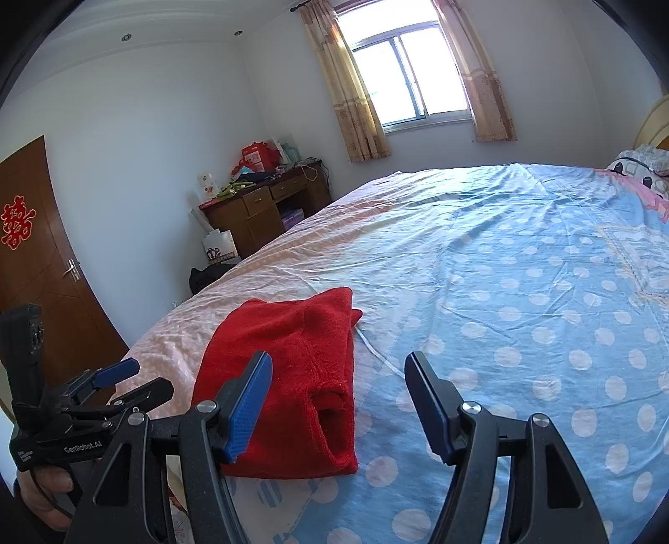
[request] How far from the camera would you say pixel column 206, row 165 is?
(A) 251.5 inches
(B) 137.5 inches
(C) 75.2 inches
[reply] C
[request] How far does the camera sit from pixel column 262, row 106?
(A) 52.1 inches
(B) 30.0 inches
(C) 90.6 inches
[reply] C
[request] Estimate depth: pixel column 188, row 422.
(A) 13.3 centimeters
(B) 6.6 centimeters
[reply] B
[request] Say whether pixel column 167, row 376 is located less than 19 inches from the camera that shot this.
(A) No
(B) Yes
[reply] B
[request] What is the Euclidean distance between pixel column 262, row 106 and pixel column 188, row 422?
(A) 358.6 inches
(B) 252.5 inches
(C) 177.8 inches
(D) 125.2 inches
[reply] D
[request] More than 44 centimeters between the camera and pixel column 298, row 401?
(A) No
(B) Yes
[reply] A
